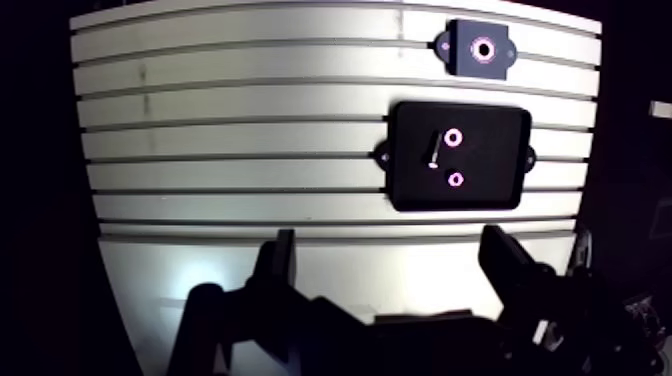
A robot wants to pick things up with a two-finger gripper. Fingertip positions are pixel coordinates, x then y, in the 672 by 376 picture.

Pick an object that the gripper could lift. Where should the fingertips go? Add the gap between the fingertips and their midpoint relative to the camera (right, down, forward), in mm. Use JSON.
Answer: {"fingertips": [[453, 219], [456, 196]], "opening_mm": 36, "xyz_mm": [194, 24, 534]}

